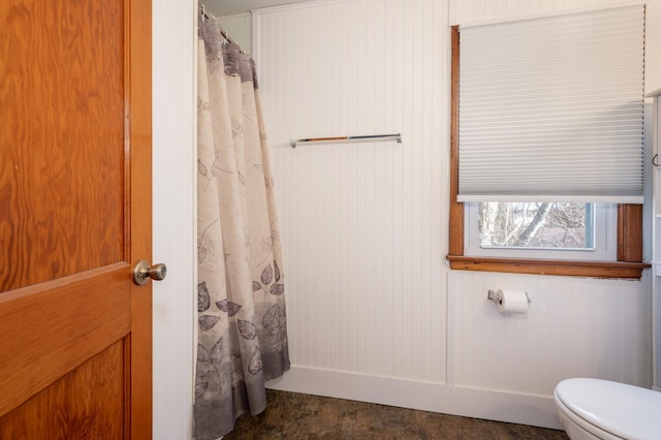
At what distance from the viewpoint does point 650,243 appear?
142 centimetres

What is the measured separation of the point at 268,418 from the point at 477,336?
1175mm

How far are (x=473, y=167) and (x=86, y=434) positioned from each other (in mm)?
1745

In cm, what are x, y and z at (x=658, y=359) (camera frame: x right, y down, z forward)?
(141, 60, 131)

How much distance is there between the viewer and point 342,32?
1.72 meters

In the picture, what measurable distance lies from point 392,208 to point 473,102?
26.6 inches

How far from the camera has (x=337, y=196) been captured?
5.74 feet

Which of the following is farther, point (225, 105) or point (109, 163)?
point (225, 105)

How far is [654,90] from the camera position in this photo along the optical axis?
4.35 feet

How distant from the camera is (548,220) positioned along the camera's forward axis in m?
1.60

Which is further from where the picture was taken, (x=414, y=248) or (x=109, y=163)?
(x=414, y=248)

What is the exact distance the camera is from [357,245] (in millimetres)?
1727

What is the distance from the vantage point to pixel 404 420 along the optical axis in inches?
61.5

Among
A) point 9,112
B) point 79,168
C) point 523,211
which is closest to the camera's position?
point 9,112

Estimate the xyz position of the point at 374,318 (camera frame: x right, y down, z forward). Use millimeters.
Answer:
(247, 554, 1710)

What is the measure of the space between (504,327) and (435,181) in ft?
2.74

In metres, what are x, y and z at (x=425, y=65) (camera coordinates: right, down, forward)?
(0.51, -0.83, 1.63)

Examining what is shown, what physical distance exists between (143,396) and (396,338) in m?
1.23

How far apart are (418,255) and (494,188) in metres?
0.51

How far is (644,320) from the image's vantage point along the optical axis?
143cm

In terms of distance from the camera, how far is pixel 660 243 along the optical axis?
1.32m

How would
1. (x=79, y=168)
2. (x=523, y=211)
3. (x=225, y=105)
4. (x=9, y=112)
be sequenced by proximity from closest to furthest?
(x=9, y=112), (x=79, y=168), (x=225, y=105), (x=523, y=211)

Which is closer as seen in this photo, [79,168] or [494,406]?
[79,168]
